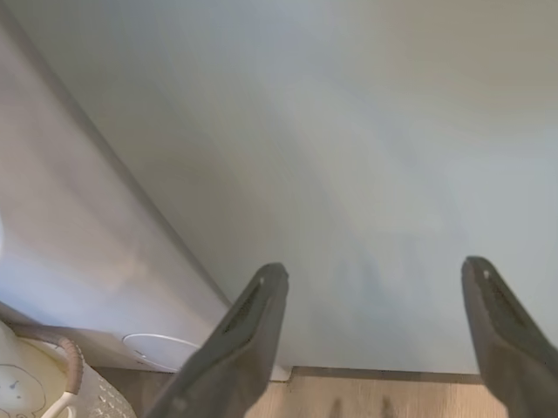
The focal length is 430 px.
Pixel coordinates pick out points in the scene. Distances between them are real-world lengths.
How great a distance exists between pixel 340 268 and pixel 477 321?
20.7cm

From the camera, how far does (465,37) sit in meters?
0.149

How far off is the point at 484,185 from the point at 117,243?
0.255 metres

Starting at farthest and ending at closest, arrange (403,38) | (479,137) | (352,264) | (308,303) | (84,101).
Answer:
(308,303) > (352,264) > (84,101) > (479,137) > (403,38)

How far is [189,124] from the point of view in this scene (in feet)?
0.732

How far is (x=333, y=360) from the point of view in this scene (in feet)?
1.355

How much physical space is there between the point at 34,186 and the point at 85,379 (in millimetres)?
237

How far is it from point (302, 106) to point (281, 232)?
99 millimetres

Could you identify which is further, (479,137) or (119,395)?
(119,395)

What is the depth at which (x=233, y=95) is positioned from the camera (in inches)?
7.95

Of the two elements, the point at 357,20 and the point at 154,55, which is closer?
the point at 357,20

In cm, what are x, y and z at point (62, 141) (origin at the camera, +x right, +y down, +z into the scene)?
(-11.4, -3.6, 26.0)

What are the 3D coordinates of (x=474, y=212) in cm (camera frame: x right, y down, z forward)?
(10.5, 0.2, 21.5)

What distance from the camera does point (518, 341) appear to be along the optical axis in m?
0.070

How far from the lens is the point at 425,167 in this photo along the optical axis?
20.1 centimetres

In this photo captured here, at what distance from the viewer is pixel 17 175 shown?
0.295m

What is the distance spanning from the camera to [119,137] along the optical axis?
24.3 cm

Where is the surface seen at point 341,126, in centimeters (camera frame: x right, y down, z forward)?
(2.9, -3.8, 19.8)

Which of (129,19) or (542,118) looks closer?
(542,118)

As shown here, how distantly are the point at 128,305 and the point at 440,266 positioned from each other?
0.284m

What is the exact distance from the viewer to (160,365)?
0.533 metres

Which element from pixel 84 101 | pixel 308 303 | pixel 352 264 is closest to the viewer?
pixel 84 101

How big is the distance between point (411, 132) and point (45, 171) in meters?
0.219
